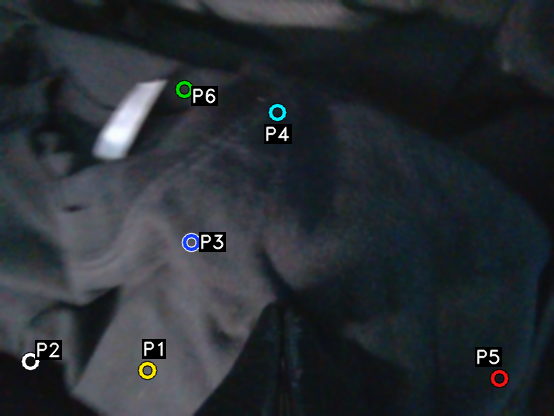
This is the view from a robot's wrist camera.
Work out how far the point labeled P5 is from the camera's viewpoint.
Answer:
About 9.0 centimeters.
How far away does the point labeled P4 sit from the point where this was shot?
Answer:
About 13.0 centimeters.
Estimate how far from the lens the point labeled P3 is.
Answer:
About 11.4 centimeters.
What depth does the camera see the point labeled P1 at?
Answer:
About 14.0 centimeters.
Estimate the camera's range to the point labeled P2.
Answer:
About 21.7 centimeters.
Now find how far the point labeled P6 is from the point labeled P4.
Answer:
About 6.5 centimeters.
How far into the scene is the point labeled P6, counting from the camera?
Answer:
About 16.9 centimeters.
